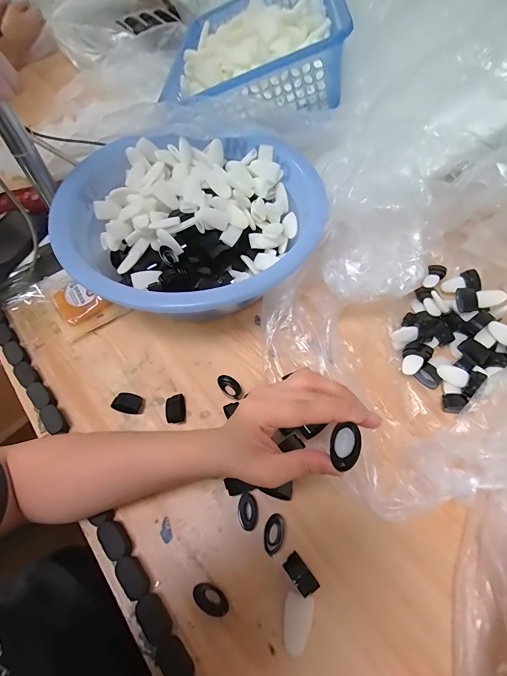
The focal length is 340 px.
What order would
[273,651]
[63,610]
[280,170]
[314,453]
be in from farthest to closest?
[280,170], [63,610], [273,651], [314,453]

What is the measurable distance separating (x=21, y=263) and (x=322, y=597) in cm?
55.0

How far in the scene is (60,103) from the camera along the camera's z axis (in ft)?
2.389

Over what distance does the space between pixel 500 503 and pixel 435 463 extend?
6.6 centimetres

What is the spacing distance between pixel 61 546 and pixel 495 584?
0.500 meters

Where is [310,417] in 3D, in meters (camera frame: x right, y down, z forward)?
(0.040, 0.055, 0.231)

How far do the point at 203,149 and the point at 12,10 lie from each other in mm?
829

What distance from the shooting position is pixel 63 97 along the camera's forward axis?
741mm

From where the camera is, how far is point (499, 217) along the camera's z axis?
1.433ft

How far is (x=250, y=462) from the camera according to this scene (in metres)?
0.252

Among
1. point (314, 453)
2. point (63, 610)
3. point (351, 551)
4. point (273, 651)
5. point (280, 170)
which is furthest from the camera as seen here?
point (280, 170)

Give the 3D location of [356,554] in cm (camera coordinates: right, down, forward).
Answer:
(10.0, 20.9, 32.5)

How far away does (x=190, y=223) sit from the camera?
1.571 feet

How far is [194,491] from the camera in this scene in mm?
358

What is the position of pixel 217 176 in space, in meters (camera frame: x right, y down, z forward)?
(-0.053, -0.241, 0.499)

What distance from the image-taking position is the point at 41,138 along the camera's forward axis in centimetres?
45.7

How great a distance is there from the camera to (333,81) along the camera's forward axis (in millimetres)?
486

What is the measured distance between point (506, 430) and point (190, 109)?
0.560 metres

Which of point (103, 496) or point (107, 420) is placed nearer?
point (103, 496)

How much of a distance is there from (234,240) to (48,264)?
27.2 cm

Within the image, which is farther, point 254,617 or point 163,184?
point 163,184

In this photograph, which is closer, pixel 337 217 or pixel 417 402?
pixel 417 402

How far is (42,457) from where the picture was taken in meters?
0.307
